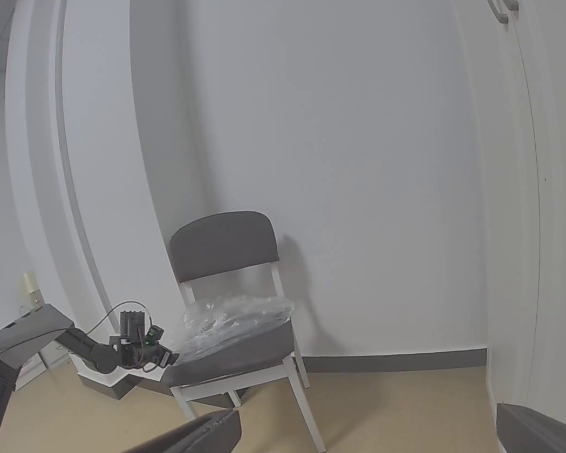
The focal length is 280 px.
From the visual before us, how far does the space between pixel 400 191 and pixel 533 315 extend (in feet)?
2.181

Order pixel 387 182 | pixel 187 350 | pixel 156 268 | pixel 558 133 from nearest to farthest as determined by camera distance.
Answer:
pixel 558 133
pixel 187 350
pixel 387 182
pixel 156 268

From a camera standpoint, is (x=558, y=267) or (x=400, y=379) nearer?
(x=558, y=267)

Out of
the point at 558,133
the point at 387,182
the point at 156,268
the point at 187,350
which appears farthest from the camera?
the point at 156,268

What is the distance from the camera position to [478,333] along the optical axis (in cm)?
84.2

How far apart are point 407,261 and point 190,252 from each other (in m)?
0.791

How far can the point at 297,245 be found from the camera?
1.124 metres

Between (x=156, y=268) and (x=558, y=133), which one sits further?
(x=156, y=268)

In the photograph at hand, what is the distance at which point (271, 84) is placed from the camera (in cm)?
104.9

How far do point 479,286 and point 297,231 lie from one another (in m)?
0.730

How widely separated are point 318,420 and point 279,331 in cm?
44.9

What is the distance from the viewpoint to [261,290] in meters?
1.235

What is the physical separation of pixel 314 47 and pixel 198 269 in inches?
35.17

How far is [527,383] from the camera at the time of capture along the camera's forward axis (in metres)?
0.296

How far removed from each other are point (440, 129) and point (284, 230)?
0.685m

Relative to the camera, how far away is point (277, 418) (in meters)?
0.974

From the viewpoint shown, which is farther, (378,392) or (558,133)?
(378,392)

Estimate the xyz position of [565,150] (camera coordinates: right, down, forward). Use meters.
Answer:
(0.273, -0.093, 0.188)

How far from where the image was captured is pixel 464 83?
2.434 feet

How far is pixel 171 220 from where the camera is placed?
3.613ft

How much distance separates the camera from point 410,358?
0.984 meters

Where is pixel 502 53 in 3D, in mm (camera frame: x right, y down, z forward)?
(302, -281, 308)

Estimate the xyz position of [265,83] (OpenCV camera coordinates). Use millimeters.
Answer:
(-88, -546, 1059)
